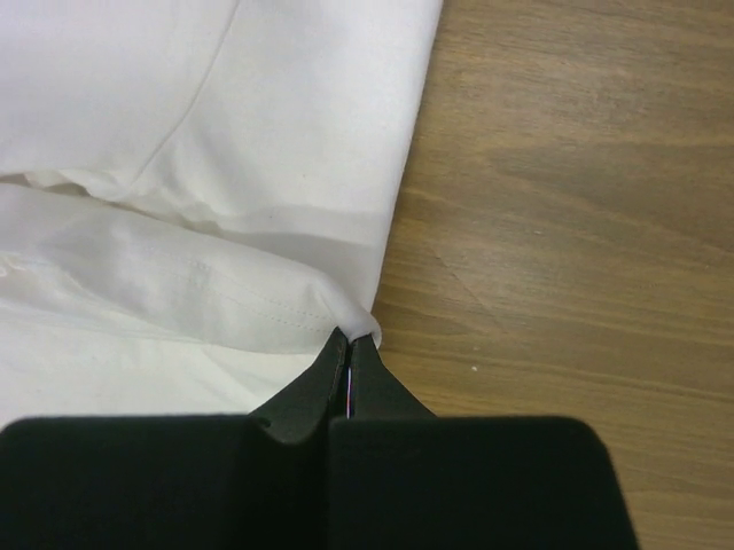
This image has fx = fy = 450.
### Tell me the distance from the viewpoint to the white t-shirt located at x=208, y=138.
5.8 in

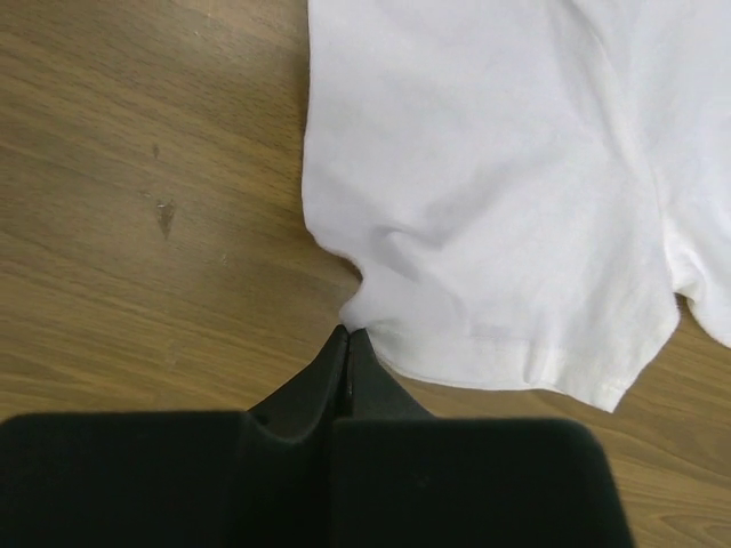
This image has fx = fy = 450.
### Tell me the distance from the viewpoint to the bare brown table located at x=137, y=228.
6.7 in

